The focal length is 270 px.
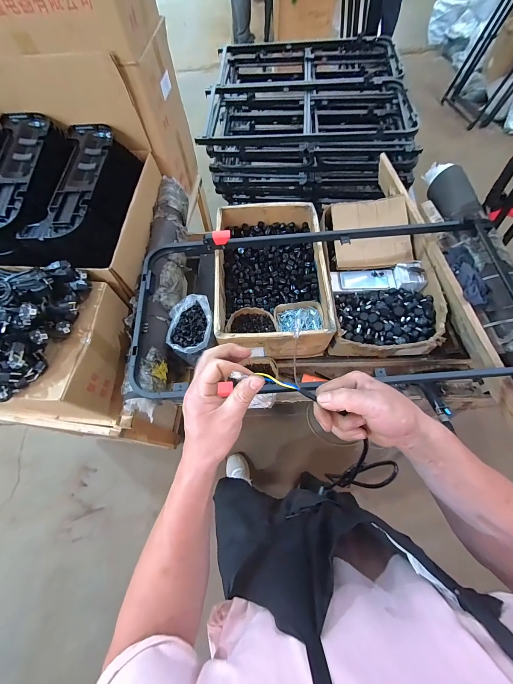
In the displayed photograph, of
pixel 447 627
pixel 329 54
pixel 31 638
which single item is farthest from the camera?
pixel 329 54

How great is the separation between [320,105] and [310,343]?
1.584 m

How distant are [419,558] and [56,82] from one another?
1.381 meters

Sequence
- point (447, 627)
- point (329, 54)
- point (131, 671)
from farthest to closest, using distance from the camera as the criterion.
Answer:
point (329, 54) → point (131, 671) → point (447, 627)

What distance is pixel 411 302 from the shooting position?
864 millimetres

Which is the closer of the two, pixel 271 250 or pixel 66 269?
pixel 66 269

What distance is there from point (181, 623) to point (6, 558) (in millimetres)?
1594

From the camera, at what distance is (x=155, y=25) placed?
0.862 meters

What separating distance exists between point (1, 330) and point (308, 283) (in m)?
0.830

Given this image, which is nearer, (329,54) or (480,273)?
(480,273)

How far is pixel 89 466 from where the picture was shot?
1405 millimetres

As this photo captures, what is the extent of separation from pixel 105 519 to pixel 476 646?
5.186 ft

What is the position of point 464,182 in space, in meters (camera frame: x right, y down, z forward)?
(0.738, -0.565, 0.971)

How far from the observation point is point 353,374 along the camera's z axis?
0.345 m

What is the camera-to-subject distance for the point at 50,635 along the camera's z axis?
3.897 feet

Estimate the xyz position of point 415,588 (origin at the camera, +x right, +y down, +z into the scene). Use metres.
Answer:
(0.161, 0.250, 0.278)

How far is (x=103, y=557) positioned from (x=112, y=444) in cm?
50.1

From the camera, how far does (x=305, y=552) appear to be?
34.1 cm

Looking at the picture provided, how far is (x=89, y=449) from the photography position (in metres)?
1.416

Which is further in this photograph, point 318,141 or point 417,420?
point 318,141

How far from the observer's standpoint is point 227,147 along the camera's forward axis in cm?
142.3

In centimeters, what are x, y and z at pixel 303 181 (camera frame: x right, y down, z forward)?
(24.5, -83.9, 143.3)

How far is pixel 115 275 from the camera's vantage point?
2.552 ft
